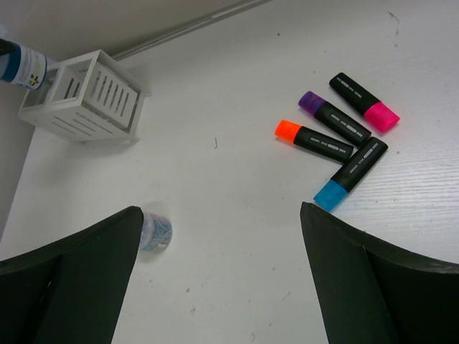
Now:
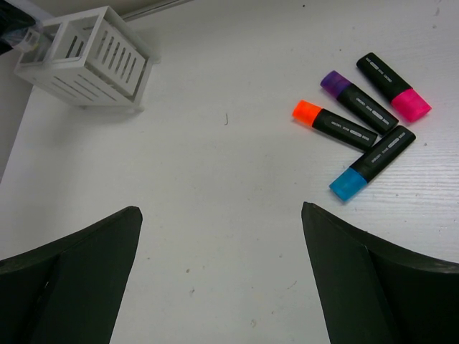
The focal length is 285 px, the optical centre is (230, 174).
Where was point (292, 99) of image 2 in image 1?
[274, 120]
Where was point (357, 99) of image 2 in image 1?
[332, 115]
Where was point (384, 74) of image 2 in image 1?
[354, 91]
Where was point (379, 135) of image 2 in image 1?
[355, 147]
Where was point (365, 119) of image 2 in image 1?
[341, 133]
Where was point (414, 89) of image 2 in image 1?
[383, 103]
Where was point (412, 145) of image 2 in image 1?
[386, 153]
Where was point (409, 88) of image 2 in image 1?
[378, 102]
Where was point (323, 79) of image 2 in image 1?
[300, 99]
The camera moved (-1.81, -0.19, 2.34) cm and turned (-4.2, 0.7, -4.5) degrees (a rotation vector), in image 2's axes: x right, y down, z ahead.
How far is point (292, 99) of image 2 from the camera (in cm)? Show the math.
Same point in image 1: (274, 120)
Lens distortion: small
With the camera's turn undone = (274, 120) rotated by (4.2, -0.7, 4.5) degrees = (276, 102)
Shift in x = 276 - 292 = -16 px
Pixels from centre = 276 - 230 = 46 px
Depth = (focal length * move right - pixels from centre * move ahead) / shift = (285 * (-1.81) - 46 * 2.34) / (-16) = (-515.85 - 107.64) / (-16) = -623.49 / (-16) = 39.0 cm
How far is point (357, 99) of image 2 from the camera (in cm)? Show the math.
Same point in image 1: (332, 115)
Lens distortion: small
With the camera's turn undone = (332, 115) rotated by (4.2, -0.7, 4.5) degrees = (335, 101)
Shift in x = 335 - 357 = -22 px
Pixels from centre = 335 - 230 = 105 px
Depth = (focal length * move right - pixels from centre * move ahead) / shift = (285 * (-1.81) - 105 * 2.34) / (-22) = (-515.85 - 245.7) / (-22) = -761.55 / (-22) = 34.6 cm
